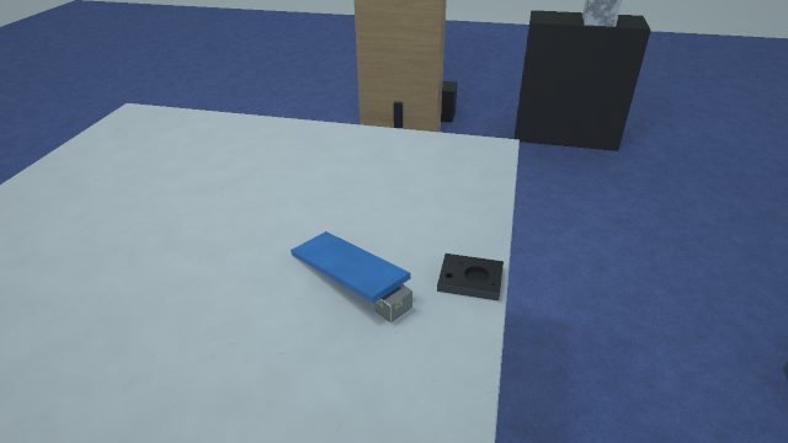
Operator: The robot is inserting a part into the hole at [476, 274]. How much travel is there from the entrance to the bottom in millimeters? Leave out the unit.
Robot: 11
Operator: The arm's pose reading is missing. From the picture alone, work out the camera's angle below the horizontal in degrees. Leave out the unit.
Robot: 36
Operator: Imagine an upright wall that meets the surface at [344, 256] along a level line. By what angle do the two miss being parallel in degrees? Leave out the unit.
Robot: 80
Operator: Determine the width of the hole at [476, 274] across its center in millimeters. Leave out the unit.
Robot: 44
